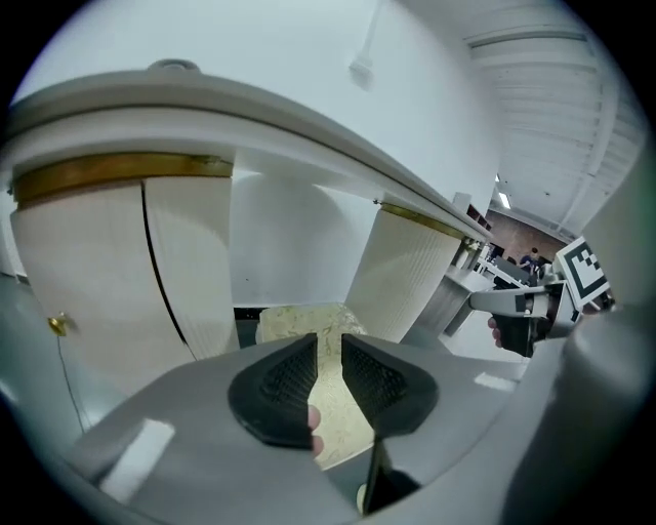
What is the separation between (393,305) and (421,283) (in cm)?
10.8

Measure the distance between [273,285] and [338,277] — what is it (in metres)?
0.357

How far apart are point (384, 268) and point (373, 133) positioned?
0.625 meters

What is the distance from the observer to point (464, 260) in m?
1.283

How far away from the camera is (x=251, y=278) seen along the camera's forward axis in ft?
2.245

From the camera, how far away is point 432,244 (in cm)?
34.9

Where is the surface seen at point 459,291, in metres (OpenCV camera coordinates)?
(0.943, 0.226, 0.906)

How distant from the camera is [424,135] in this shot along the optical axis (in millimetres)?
656

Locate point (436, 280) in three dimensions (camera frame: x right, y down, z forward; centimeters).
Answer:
(31.1, 5.8, 39.3)

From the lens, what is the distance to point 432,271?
376 mm

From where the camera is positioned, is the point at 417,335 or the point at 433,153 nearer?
the point at 433,153

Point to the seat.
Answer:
[291,320]

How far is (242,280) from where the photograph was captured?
0.673 meters

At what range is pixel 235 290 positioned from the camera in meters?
0.681

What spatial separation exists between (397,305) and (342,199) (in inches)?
19.23

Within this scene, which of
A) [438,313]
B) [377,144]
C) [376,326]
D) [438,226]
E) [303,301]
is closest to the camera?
[438,226]

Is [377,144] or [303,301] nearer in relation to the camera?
[377,144]

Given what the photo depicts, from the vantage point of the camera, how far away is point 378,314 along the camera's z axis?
477mm
